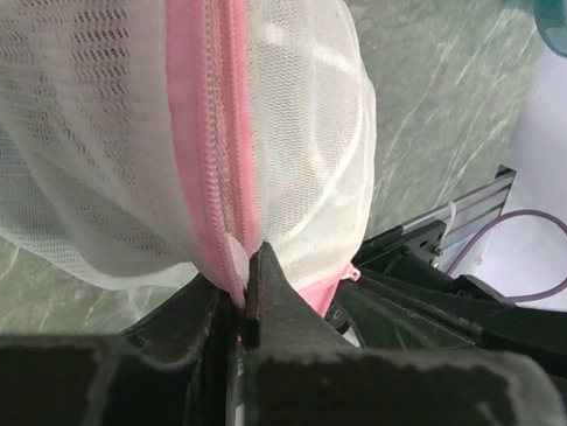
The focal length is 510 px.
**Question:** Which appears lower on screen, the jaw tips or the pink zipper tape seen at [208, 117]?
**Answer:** The jaw tips

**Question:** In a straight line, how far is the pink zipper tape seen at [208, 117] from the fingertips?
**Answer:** About 60 millimeters

